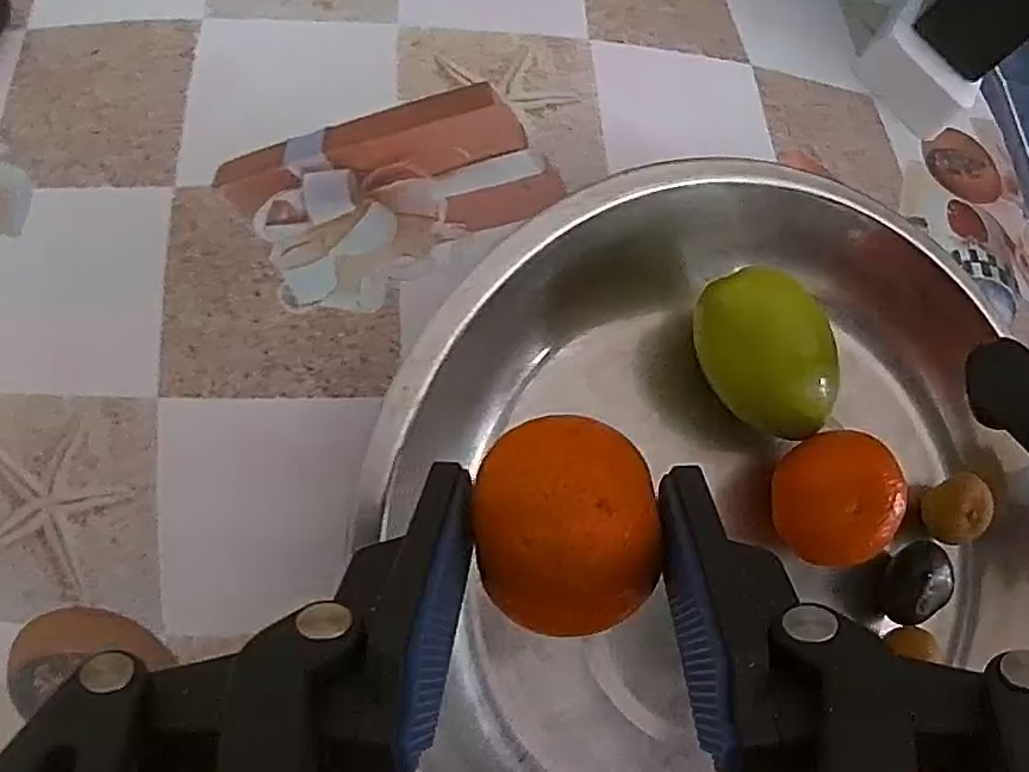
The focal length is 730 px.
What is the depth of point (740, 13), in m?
0.28
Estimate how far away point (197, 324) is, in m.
0.18
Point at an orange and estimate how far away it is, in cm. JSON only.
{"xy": [567, 530], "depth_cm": 10.2}
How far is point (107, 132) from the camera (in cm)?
18.8
